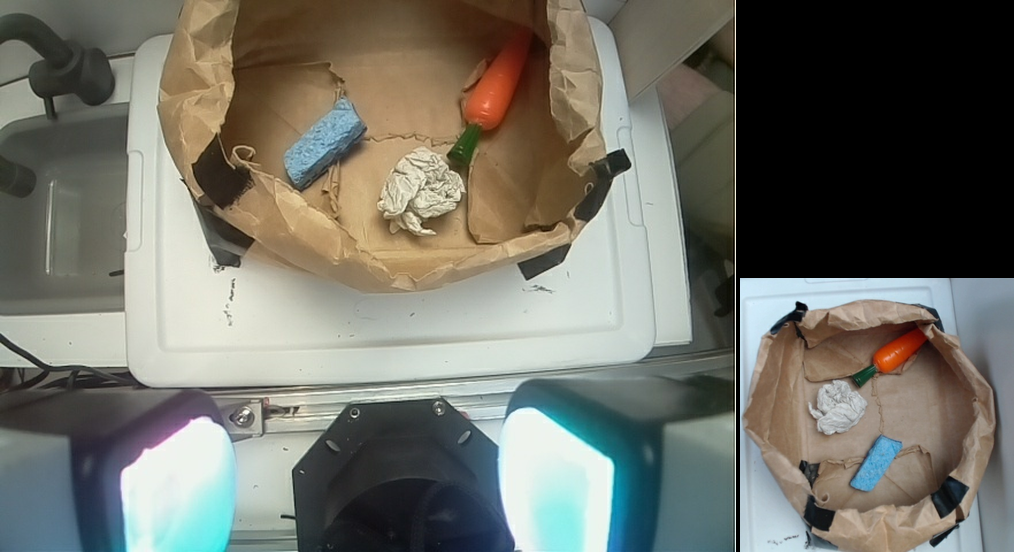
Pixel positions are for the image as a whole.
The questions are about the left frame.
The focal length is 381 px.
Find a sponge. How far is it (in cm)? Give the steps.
Pixel: (325, 141)
Endpoints: (308, 130), (339, 159)
Size in the image = sqrt((339 - 308)^2 + (159 - 130)^2) = 42 px
Physical size ≈ 3.0 cm
Depth = focal length * physical size / size in the image = 381 * 3.0 / 42 = 27.2 cm
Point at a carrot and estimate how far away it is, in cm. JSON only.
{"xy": [494, 90], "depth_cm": 26.6}
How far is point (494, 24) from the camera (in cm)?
27.5
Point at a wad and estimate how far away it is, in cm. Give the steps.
Pixel: (421, 190)
Endpoints: (391, 172), (443, 215)
Size in the image = sqrt((443 - 391)^2 + (215 - 172)^2) = 67 px
Physical size ≈ 4.7 cm
Depth = focal length * physical size / size in the image = 381 * 4.7 / 67 = 26.7 cm
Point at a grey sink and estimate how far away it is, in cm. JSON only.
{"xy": [58, 218], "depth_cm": 32.1}
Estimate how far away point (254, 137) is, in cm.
29.1
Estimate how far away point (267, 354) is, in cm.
27.8
